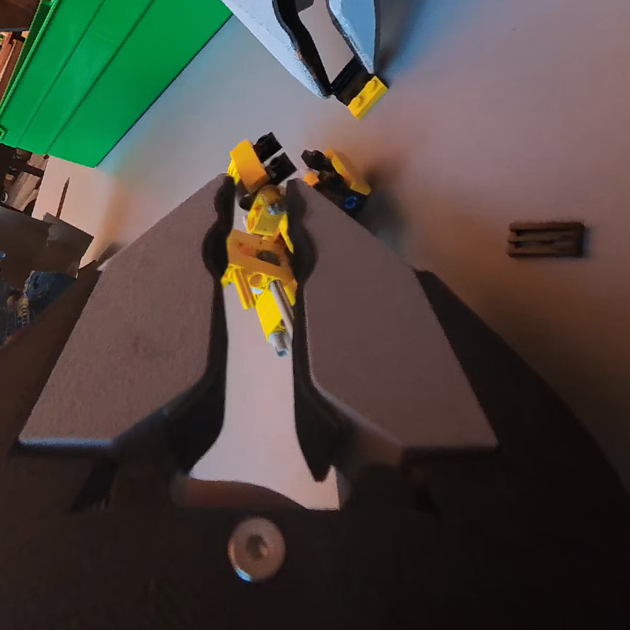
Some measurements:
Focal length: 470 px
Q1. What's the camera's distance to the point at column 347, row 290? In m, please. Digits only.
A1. 0.091

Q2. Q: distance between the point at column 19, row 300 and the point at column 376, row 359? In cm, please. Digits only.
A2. 29.2

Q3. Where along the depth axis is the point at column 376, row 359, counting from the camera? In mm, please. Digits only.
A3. 80

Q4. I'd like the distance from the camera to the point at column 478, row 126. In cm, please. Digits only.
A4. 13.9

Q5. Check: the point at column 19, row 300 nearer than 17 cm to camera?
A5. no

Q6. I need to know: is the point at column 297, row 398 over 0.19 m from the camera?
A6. no

